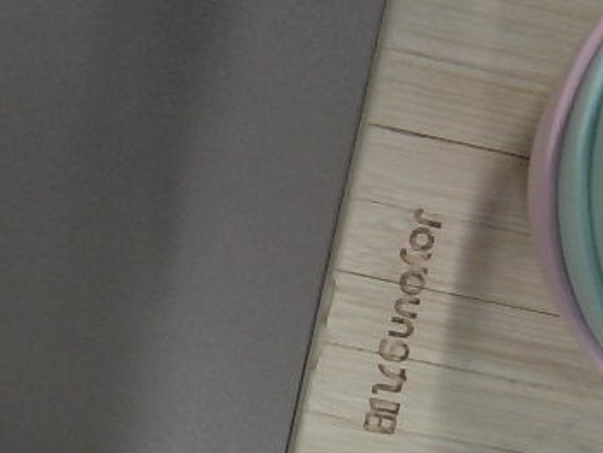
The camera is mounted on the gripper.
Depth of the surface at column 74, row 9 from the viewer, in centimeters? 24.8 cm
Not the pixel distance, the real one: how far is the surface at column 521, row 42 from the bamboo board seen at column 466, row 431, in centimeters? 12.0 cm
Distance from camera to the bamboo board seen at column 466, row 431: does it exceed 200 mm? Yes
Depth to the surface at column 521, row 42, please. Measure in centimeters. 24.5 cm
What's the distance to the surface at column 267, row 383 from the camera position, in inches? 10.2 in
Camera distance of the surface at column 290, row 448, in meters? 0.251 m
